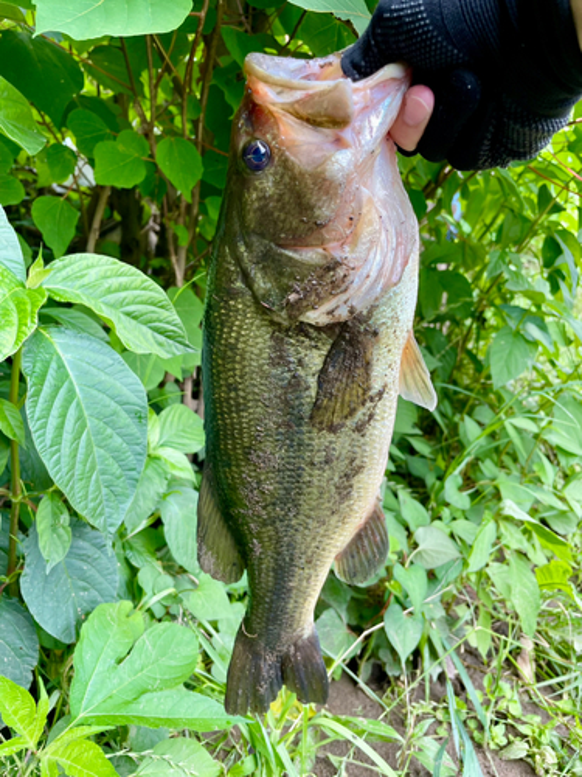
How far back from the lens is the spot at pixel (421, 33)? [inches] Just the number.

16.7

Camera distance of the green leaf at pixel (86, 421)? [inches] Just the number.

18.6

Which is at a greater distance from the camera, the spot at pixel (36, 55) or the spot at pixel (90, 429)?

spot at pixel (36, 55)

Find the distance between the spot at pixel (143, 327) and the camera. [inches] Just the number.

19.4

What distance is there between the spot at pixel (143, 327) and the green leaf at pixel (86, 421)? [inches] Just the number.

2.6

